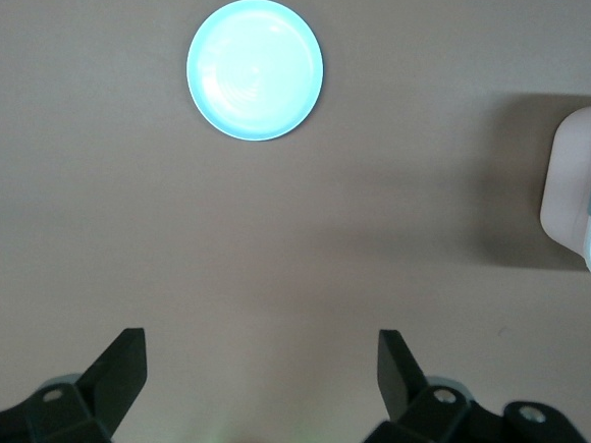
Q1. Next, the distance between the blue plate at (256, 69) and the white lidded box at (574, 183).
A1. 44.0 cm

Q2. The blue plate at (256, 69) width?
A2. 18.5 cm

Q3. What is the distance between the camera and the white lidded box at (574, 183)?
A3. 49.5 cm

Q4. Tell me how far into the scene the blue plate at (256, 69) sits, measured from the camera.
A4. 54.9 cm

